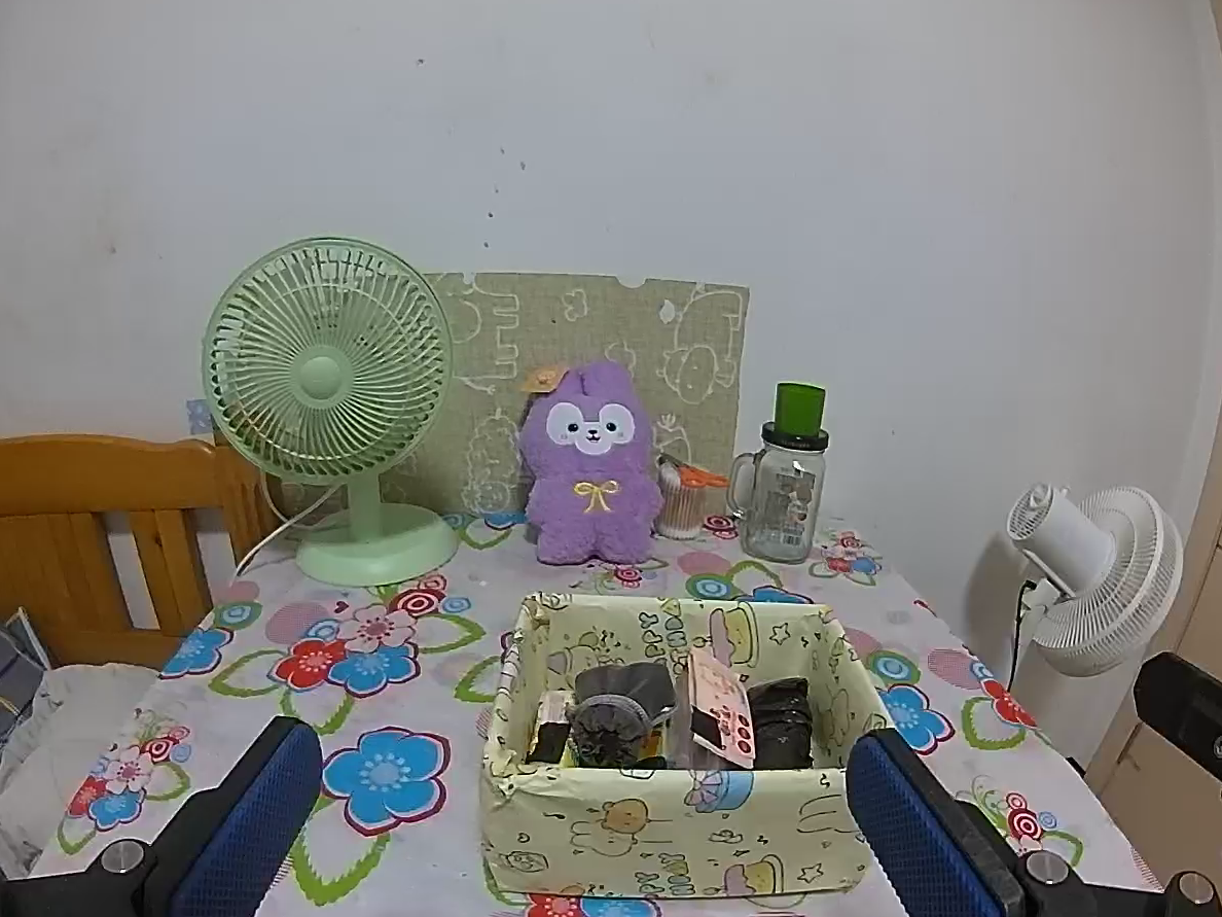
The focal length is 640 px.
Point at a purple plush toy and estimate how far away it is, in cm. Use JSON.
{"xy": [587, 438], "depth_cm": 64.6}
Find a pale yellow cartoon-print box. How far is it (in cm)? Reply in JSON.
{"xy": [560, 829], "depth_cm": 26.1}
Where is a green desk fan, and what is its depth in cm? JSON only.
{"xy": [325, 345], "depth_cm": 46.1}
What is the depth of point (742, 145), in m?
0.614
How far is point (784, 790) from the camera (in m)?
0.249
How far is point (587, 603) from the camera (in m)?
0.388
